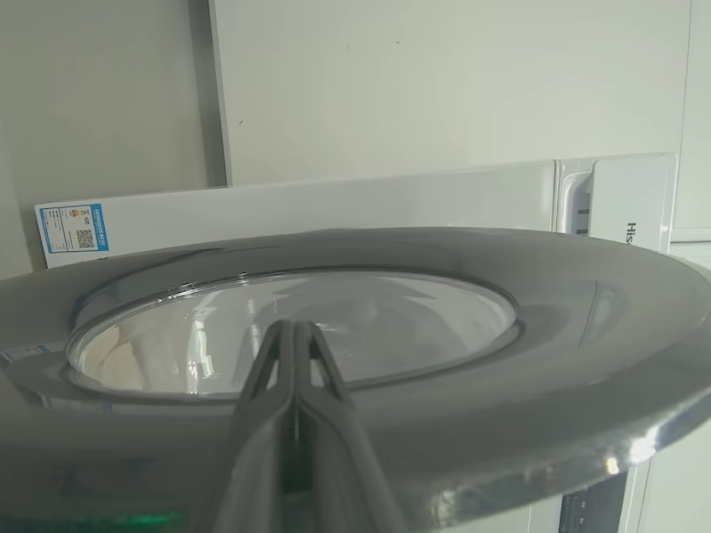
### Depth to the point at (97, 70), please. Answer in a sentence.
I'd estimate 69.0 centimetres.

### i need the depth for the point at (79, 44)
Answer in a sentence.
Its depth is about 65.3 centimetres.

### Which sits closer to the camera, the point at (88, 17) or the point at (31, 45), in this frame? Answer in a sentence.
The point at (31, 45) is nearer the lens.

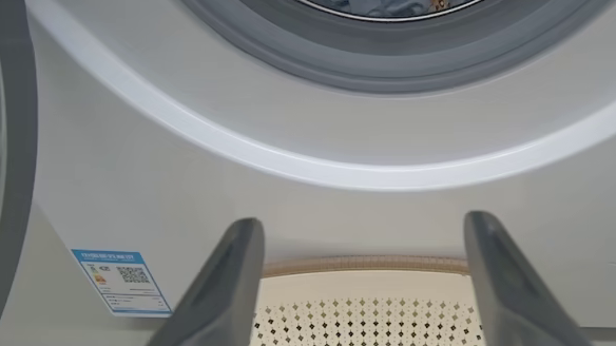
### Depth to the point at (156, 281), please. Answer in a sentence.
I'd estimate 50.2 centimetres.

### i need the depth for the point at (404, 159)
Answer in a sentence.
Its depth is about 38.3 centimetres.

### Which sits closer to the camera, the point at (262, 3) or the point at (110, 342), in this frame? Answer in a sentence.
The point at (262, 3) is nearer the lens.

